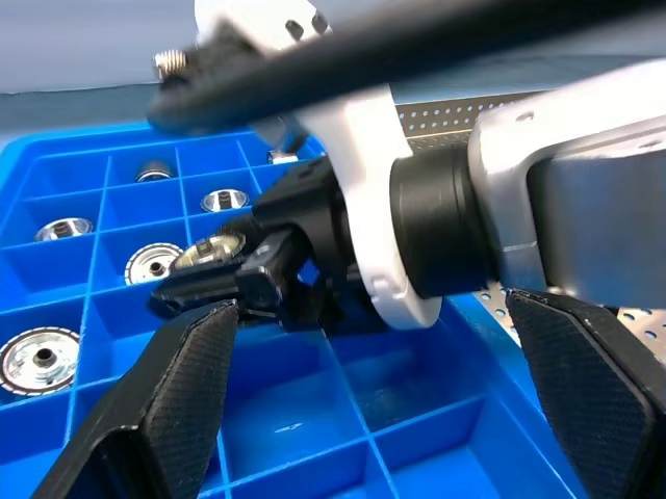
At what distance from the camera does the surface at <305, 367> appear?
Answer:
19.8 cm
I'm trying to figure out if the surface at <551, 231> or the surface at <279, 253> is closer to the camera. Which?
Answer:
the surface at <551, 231>
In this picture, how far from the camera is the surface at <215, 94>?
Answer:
10.2 cm
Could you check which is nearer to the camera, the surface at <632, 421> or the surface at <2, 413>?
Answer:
the surface at <632, 421>
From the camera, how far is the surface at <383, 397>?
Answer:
19.6 cm
